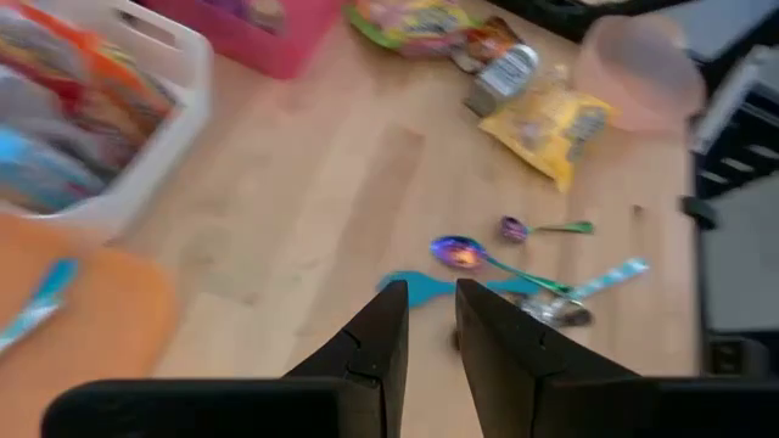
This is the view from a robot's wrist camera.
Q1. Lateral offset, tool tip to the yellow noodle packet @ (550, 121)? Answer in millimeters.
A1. right by 172 millimeters

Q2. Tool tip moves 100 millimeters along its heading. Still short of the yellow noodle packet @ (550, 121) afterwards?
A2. yep

